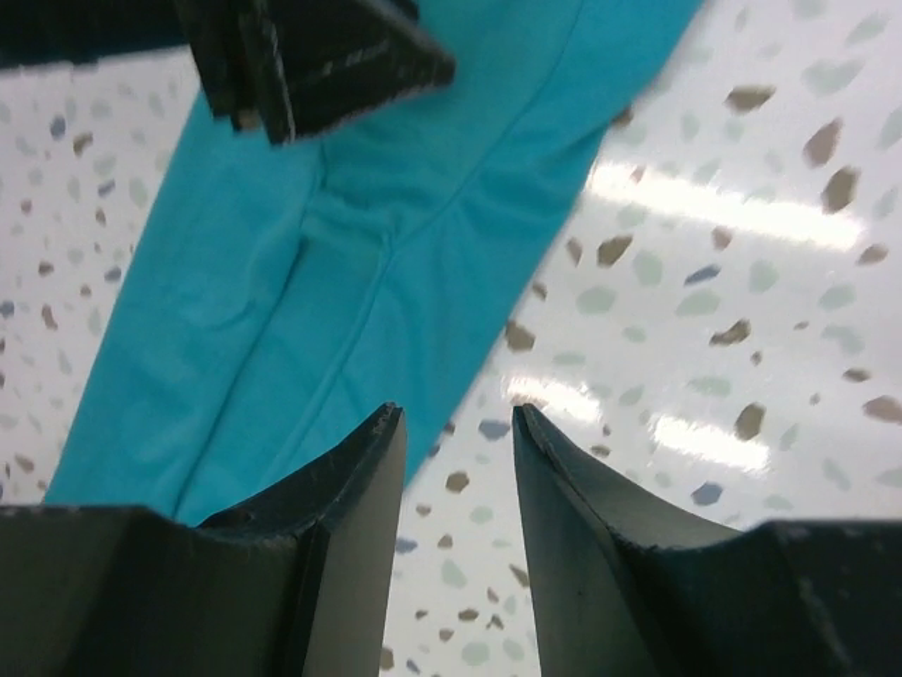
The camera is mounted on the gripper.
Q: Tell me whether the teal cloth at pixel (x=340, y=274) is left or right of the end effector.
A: Left
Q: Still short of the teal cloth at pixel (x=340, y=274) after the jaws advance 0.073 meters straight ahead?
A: Yes
